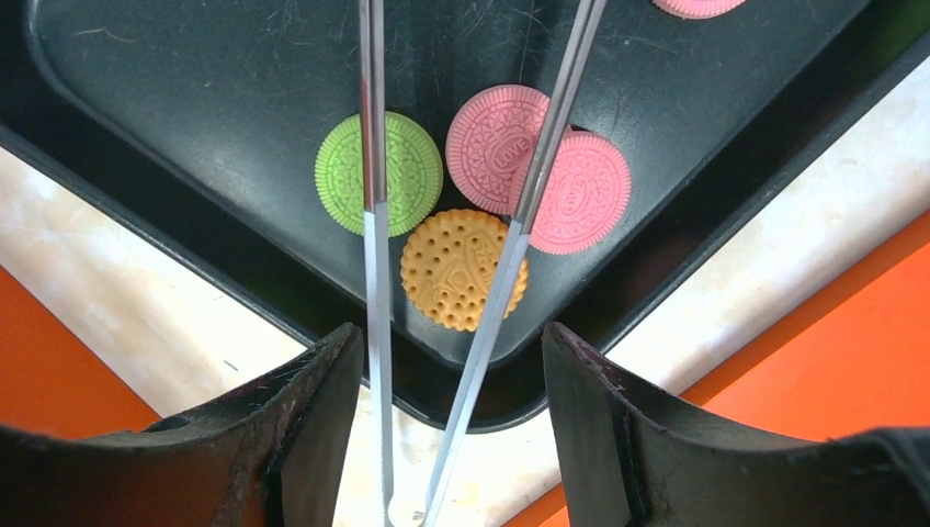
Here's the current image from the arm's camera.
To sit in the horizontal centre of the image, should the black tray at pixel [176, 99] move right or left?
right
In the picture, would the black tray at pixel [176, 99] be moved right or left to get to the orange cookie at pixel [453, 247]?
right
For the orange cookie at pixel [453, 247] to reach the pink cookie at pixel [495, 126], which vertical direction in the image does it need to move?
up
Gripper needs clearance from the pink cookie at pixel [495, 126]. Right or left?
left
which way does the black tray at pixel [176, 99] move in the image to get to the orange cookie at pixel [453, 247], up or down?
down
